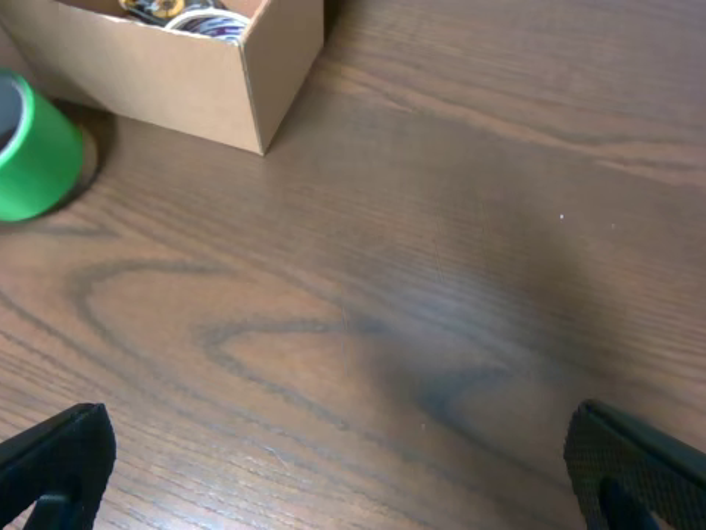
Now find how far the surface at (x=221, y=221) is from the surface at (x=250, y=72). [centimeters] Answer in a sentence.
The surface at (x=250, y=72) and the surface at (x=221, y=221) sit about 10.1 centimeters from each other.
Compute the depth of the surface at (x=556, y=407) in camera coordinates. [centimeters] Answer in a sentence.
The photo places the surface at (x=556, y=407) at a depth of 28.2 centimeters.
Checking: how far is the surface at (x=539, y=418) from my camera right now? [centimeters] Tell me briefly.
The surface at (x=539, y=418) is at a depth of 27.9 centimeters.
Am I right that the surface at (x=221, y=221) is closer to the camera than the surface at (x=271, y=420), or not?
No.
